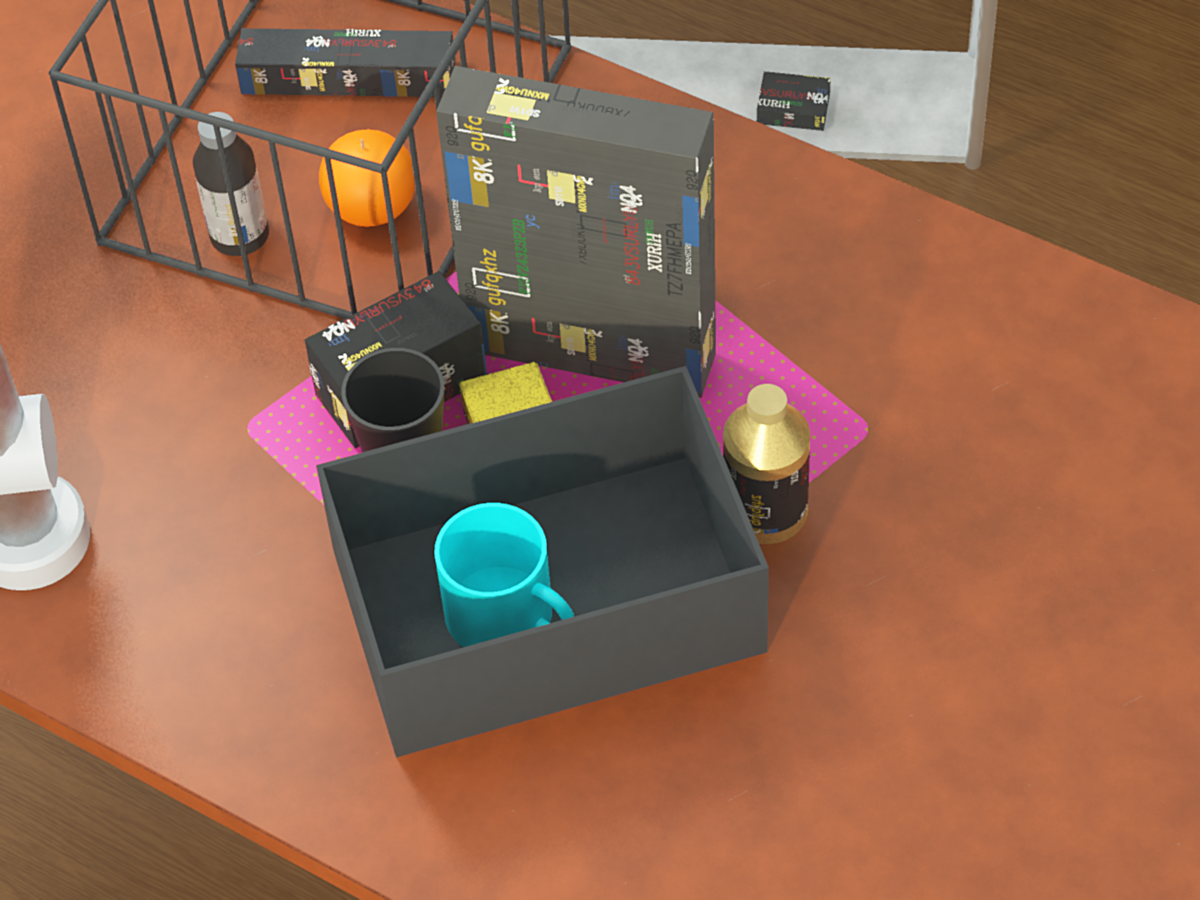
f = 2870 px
> What is the distance between the camera and the mug seen at (494, 574)?
I'd say 2.29 m.
> Please report the distance between the lens and the box seen at (582, 225).
I'd say 2.25 m.
> Measure the spot at (131, 571) to the bottle seen at (769, 462), straight line.
Estimated: 0.52 m.
> From the viewpoint of this shot, is the bottle seen at (769, 462) under 0.9 m away? Yes or no?
No.
> Could you work out the distance between the spot at (984, 653) and the mug seen at (494, 574)?
That's roughly 0.39 m.
> The spot at (97, 800) — depth?
I'd say 3.26 m.
> how far away is the spot at (658, 494) from the camera in this shot
Roughly 2.33 m.
